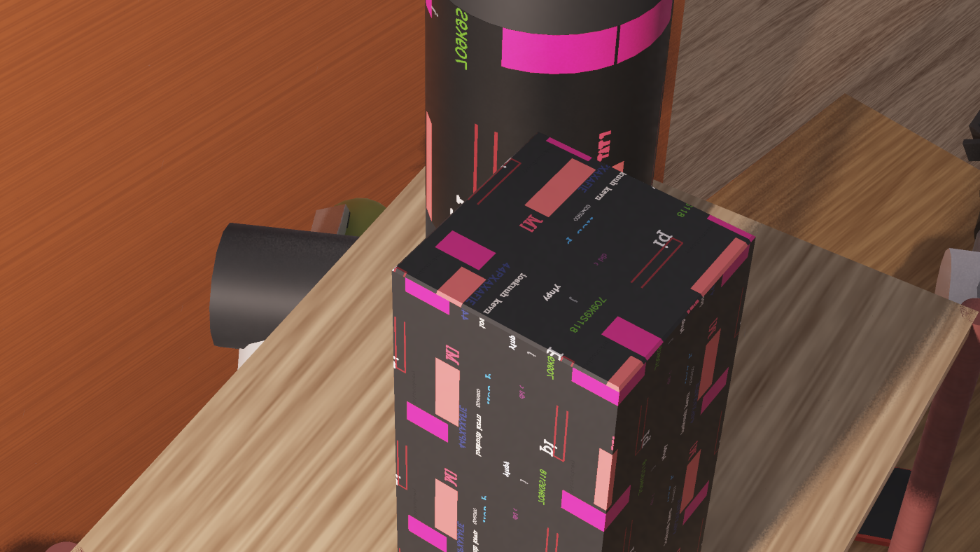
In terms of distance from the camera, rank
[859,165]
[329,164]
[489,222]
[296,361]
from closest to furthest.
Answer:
[489,222] < [296,361] < [329,164] < [859,165]

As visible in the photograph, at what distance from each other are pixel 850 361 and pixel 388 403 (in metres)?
0.18

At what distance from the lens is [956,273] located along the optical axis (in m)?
1.46

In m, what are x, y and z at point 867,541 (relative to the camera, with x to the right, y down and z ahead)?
(0.286, 0.201, 1.427)

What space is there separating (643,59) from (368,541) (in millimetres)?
196

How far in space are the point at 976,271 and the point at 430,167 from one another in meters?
0.85

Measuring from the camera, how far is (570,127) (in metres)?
0.66

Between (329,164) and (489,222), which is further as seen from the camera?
(329,164)

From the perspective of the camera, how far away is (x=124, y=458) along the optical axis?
1592mm

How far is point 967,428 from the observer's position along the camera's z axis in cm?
151.0

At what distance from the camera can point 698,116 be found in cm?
290.0

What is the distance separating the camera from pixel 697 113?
2906mm

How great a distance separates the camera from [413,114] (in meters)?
1.65

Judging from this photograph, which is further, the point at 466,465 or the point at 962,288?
the point at 962,288

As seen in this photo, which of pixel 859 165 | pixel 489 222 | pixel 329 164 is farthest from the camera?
pixel 859 165

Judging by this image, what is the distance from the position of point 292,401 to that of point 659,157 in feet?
4.49

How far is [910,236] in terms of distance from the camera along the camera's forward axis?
1.66 metres

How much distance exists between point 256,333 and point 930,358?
0.52 metres

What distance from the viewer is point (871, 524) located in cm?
143.2

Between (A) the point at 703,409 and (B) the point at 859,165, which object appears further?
(B) the point at 859,165

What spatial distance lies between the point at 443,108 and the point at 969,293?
2.847ft

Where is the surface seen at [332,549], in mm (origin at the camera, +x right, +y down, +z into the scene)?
(-56, 97, 667)

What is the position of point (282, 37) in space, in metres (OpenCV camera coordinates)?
(-0.160, -0.184, 1.455)
